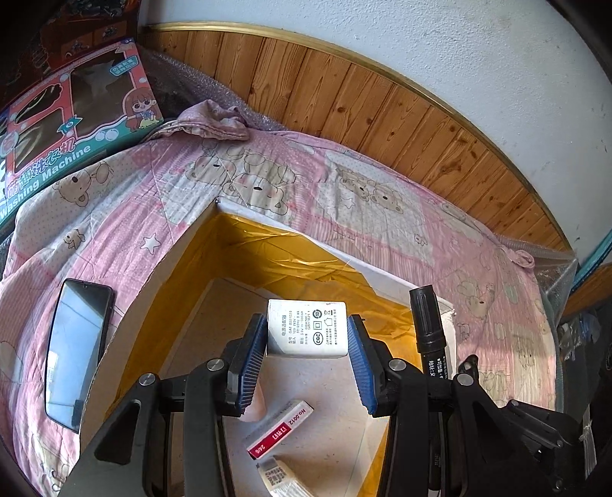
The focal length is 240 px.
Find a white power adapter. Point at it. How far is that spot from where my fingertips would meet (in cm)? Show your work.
Where the fingertips would meet: pixel (305, 320), depth: about 13.1 cm
White power adapter: pixel (302, 328), depth: about 11.7 cm
Forward = object depth - fingertip depth = 11.7 - 13.1 = -1.4 cm
Right of the fingertips: about -0.1 cm
Down from the fingertips: about 0.1 cm
Straight-line distance = sqrt(forward^2 + right^2 + down^2) = sqrt((-1.4)^2 + (-0.1)^2 + 0.1^2) = 1.4 cm
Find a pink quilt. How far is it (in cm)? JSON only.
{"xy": [105, 223], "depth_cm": 23.1}
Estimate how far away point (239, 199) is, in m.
0.329
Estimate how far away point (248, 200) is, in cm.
33.4
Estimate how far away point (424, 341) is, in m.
0.100
